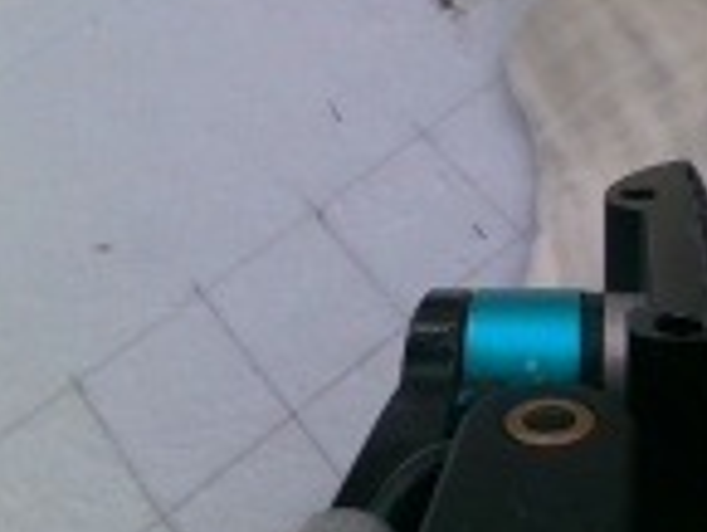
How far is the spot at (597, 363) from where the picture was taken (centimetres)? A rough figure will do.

I'd estimate 8 cm.

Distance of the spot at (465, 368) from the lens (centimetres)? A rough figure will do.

About 9 cm from the camera.

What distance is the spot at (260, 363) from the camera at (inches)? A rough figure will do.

It's roughly 6 in from the lens.

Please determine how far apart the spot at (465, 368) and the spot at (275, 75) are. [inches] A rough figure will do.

They're about 4 in apart.

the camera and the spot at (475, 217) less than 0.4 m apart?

yep

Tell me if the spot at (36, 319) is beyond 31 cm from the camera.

nope

